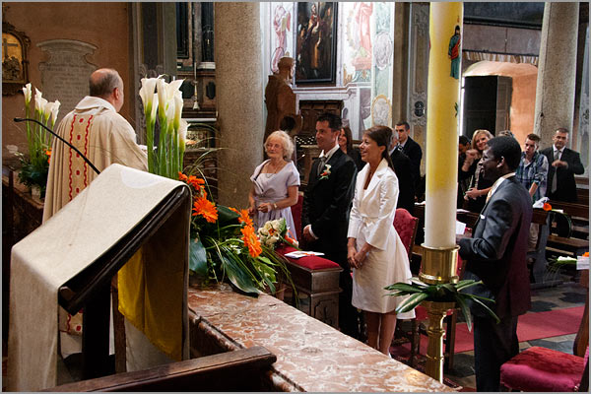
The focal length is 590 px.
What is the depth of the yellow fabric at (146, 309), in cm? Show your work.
Edges: (153, 247), (153, 345)
Actual size ≈ 25.0 cm
Apparent size = 345 - 247 = 98 px
Depth = focal length · actual size / apparent size = 590 · 25.0 / 98 = 150.5 cm
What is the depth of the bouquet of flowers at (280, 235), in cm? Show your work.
Edges: (258, 237), (294, 237)
Actual size ≈ 22.1 cm
Apparent size = 294 - 258 = 36 px
Depth = focal length · actual size / apparent size = 590 · 22.1 / 36 = 362.2 cm
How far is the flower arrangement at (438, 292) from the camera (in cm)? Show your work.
Edges: (386, 295), (492, 295)
Actual size ≈ 31.4 cm
Apparent size = 492 - 386 = 106 px
Depth = focal length · actual size / apparent size = 590 · 31.4 / 106 = 174.8 cm
